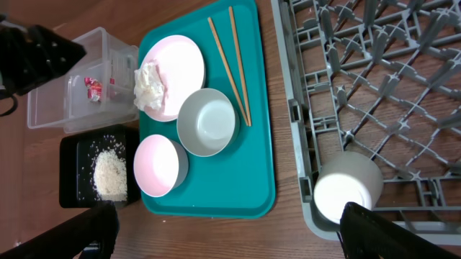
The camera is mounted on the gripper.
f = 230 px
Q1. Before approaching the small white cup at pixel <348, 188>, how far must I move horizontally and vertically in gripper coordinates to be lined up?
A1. Right: 12.1 centimeters, down: 8.2 centimeters

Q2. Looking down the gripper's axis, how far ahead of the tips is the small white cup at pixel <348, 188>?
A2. 11.8 centimeters

